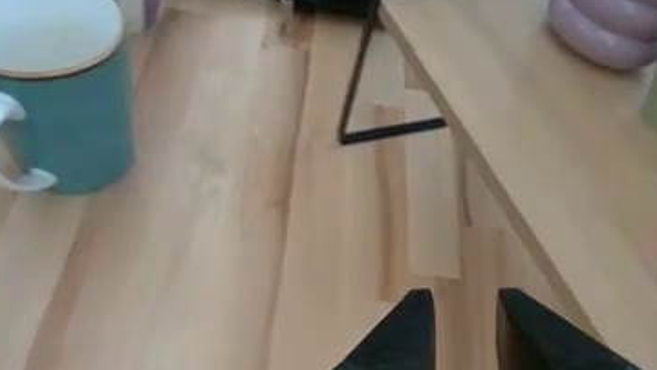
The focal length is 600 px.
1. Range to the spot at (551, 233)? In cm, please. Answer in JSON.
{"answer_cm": 29.2}
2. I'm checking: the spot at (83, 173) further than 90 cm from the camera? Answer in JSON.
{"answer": false}
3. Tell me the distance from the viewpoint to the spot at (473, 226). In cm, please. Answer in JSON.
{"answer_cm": 47.5}
